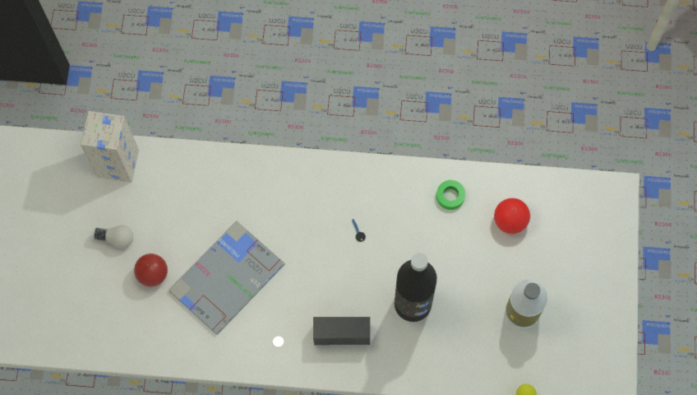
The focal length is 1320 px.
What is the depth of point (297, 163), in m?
2.76
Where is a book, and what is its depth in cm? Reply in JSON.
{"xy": [227, 277], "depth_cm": 266.7}
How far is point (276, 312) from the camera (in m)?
2.65
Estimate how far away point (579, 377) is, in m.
2.60
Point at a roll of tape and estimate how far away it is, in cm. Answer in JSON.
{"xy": [454, 187], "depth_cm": 272.2}
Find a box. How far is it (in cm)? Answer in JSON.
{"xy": [109, 146], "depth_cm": 257.6}
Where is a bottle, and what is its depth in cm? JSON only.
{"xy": [526, 304], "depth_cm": 251.8}
